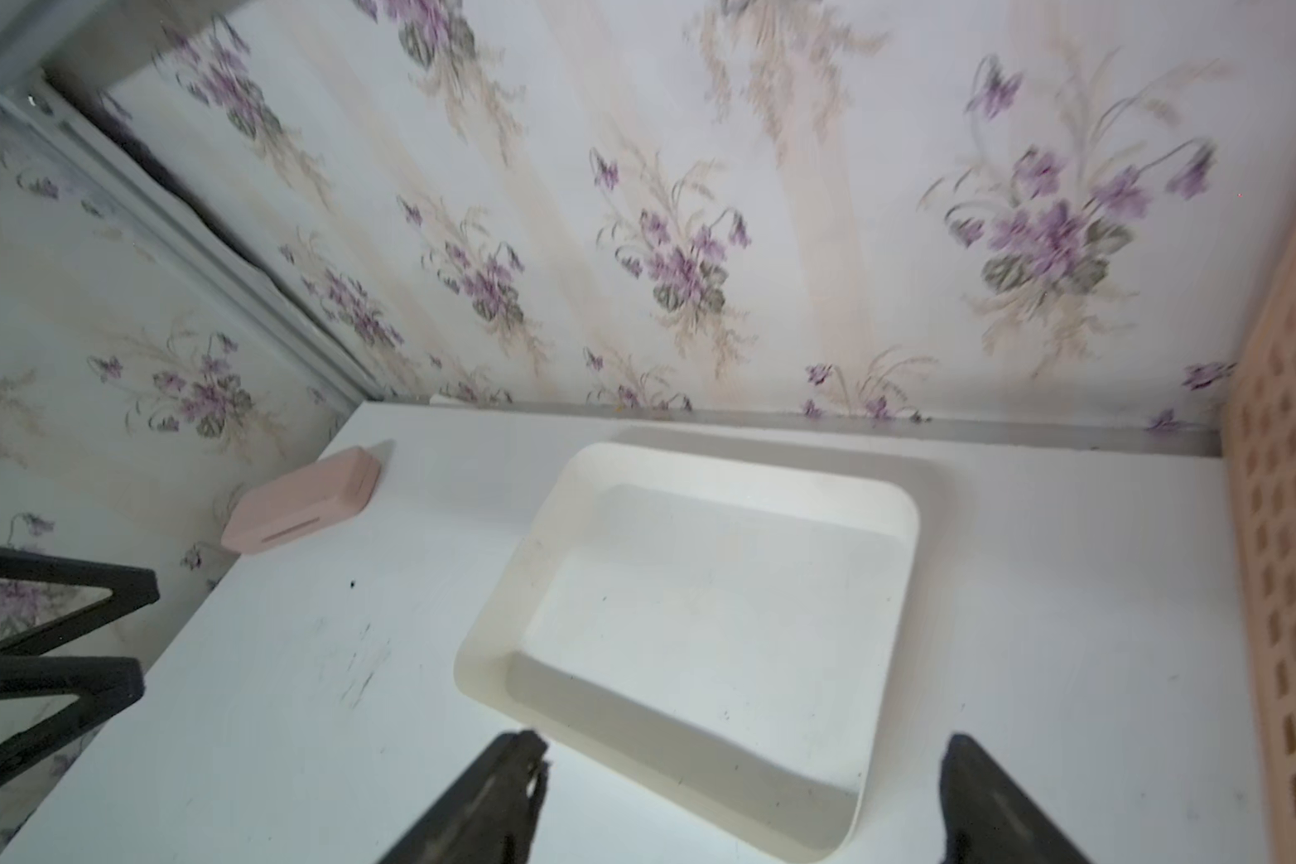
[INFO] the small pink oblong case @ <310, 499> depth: 56.0 centimetres
